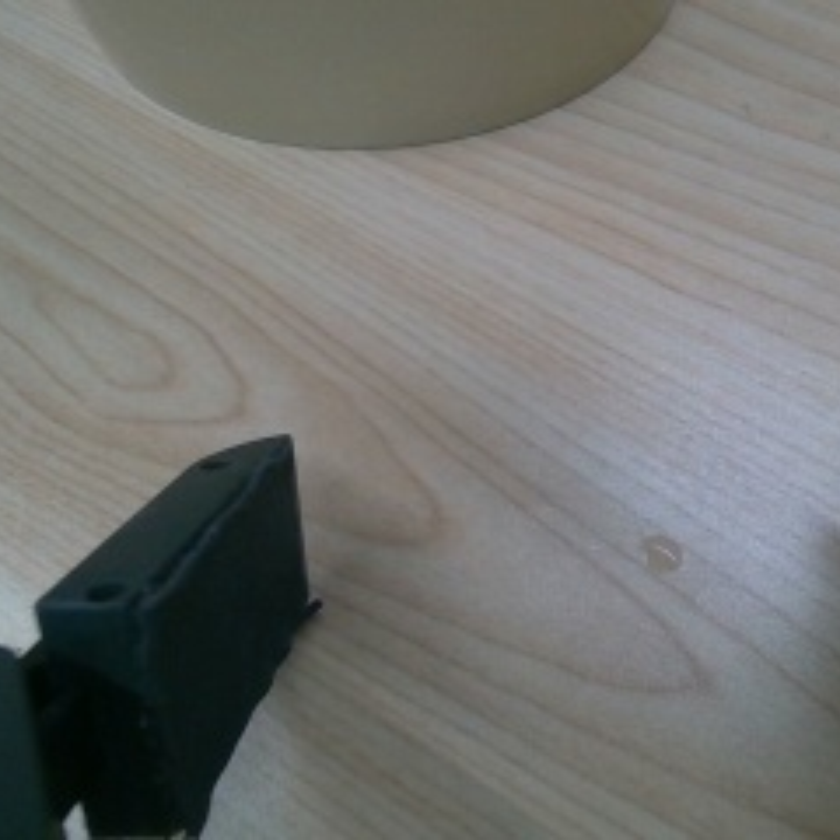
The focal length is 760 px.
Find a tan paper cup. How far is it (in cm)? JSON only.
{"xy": [348, 75], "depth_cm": 12.9}
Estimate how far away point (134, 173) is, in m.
0.14
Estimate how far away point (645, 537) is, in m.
0.11
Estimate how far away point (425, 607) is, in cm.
10.1
